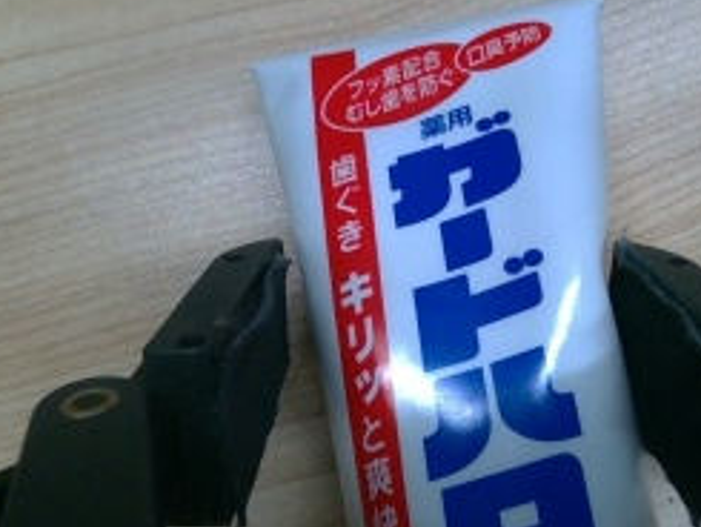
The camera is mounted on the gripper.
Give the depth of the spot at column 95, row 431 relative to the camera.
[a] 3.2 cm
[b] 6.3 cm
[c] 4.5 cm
b
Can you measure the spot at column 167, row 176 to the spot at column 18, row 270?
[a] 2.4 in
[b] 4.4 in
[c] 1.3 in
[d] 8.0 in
c
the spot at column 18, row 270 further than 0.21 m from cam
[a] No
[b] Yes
a
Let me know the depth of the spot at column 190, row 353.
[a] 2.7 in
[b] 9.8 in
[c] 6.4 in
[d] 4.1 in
a
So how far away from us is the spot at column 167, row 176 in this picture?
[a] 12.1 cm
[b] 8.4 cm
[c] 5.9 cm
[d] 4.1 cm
a
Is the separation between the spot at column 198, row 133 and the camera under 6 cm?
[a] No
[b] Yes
a
